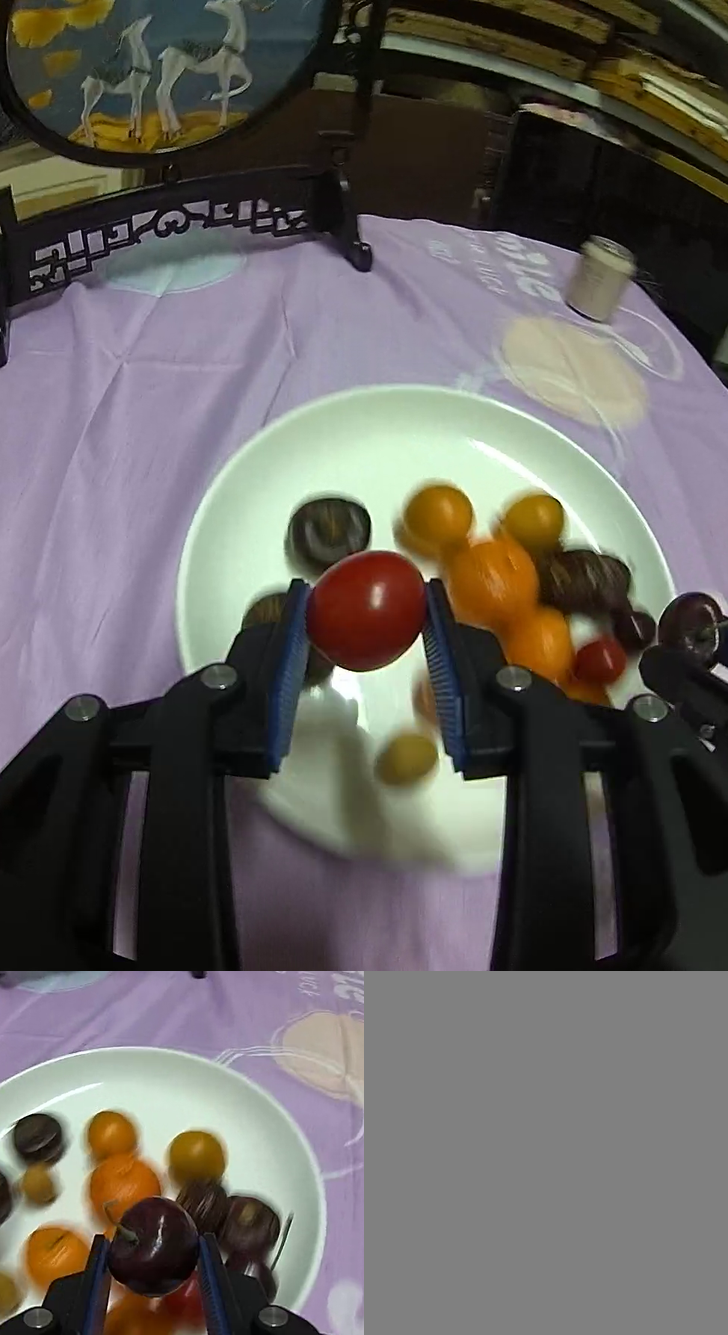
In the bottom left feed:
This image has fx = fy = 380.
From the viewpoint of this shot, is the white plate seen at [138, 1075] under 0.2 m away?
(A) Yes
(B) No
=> B
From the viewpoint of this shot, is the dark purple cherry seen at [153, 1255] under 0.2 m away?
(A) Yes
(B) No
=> A
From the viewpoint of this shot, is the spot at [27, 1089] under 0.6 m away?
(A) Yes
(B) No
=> A
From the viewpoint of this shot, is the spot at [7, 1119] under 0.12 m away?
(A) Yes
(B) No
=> B
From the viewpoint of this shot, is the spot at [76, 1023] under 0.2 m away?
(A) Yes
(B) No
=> B
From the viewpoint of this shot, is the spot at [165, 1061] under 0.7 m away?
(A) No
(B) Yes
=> B
